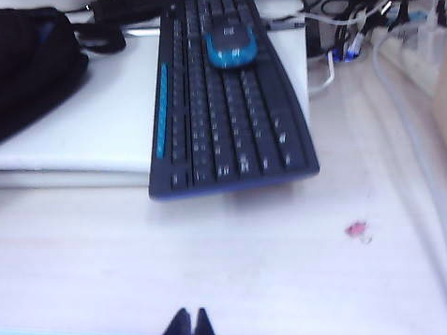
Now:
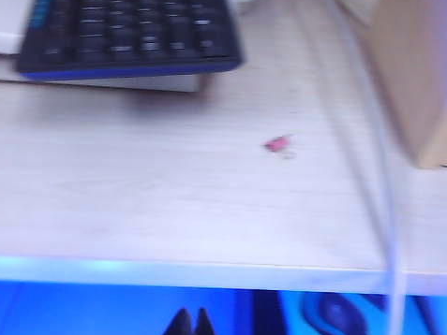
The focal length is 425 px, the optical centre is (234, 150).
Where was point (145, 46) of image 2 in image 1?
[242, 167]
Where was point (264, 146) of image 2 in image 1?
[346, 230]
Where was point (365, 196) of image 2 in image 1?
[439, 276]
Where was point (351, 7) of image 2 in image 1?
[416, 80]
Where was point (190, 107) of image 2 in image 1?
[278, 197]
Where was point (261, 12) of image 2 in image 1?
[332, 93]
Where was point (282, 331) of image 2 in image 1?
out of view
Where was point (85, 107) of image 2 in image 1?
[195, 205]
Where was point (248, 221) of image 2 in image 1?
[337, 305]
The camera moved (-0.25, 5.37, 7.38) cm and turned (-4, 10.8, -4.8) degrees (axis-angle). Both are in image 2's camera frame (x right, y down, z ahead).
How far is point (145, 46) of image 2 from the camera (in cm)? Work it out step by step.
In image 1: (242, 167)
Lens distortion: small
With the camera's turn undone = (242, 167) rotated by (4, -10.8, 4.8) degrees = (161, 135)
Shift in y = 135 - 46 = 89 px
Pixels from centre = 135 - 150 = -15 px
Depth = (focal length * move down - pixels from centre * move ahead) / shift = (425 * 5.37 - (-15) * 7.38) / 89 = (2282.25 - (-110.7)) / 89 = 2392.95 / 89 = 26.9 cm
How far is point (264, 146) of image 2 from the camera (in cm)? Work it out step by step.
In image 1: (346, 230)
Lens distortion: small
With the camera's turn undone = (346, 230) rotated by (4, -10.8, 4.8) degrees = (257, 203)
Shift in y = 203 - 146 = 57 px
Pixels from centre = 203 - 150 = 53 px
Depth = (focal length * move down - pixels from centre * move ahead) / shift = (425 * 5.37 - 53 * 7.38) / 57 = (2282.25 - 391.14) / 57 = 1891.11 / 57 = 33.2 cm
